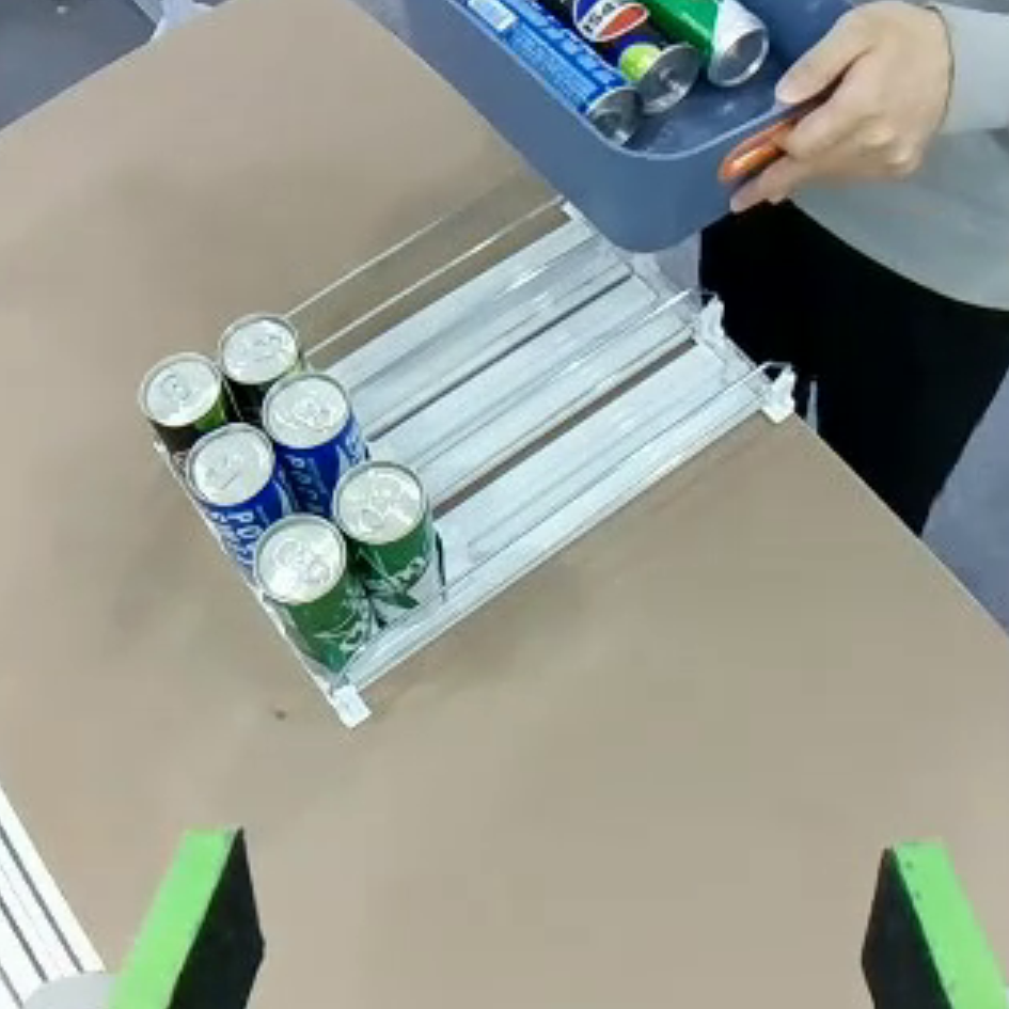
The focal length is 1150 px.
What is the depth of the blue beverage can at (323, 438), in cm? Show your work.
Real size ≈ 4.8 cm
Opposite edges: (280, 457), (357, 425)
Size in pixels = sqrt((357 - 280)^2 + (457 - 425)^2) = 83 px
Depth = focal length * real size / size in pixels = 1150 * 4.8 / 83 = 66.5 cm
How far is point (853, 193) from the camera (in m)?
0.804
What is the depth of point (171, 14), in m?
1.982
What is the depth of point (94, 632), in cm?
74.5
